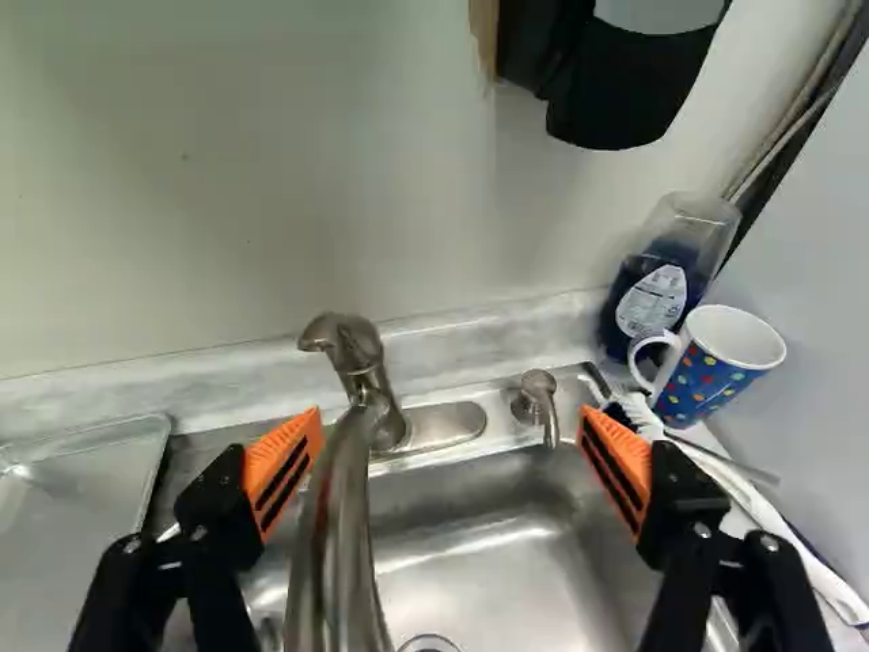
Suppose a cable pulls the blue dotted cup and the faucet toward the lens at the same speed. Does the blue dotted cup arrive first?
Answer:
No.
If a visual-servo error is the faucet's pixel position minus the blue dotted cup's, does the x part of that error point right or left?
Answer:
Left.
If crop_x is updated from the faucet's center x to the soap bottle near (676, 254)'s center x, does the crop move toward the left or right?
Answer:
Right.
